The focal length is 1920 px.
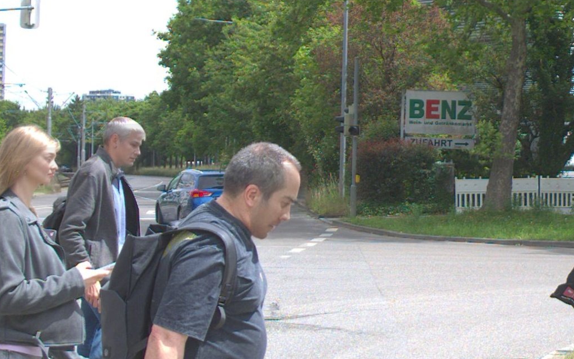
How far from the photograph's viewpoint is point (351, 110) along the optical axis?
2321 inches

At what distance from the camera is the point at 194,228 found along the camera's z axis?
5.45 metres

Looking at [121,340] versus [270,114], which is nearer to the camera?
[121,340]

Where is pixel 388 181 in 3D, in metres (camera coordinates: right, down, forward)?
(2.82, 0.06, 53.47)

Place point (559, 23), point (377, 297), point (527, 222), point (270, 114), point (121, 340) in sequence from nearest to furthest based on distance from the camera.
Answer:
point (121, 340)
point (377, 297)
point (527, 222)
point (559, 23)
point (270, 114)

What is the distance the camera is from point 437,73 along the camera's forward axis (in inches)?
2065

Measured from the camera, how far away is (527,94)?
46.4 m

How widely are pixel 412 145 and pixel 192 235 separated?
159 ft

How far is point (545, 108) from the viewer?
53266 mm

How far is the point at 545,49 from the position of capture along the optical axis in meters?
52.7

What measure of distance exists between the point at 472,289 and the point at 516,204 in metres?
22.9

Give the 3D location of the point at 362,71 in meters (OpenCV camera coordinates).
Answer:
(2.29, -3.23, 57.88)

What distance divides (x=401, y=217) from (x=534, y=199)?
3951 mm

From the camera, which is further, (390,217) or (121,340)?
(390,217)

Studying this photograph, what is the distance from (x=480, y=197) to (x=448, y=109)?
6.34 metres

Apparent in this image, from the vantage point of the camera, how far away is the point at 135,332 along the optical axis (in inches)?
213

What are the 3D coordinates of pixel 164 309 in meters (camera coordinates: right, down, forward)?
(-0.34, 0.36, 5.28)

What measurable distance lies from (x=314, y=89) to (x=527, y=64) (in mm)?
14969

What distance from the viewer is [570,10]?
50389 millimetres

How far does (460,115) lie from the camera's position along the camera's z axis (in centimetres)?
5513

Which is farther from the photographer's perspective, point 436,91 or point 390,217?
point 436,91

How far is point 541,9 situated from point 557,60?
8055 mm

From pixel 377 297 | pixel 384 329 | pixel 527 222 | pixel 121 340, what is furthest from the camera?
pixel 527 222
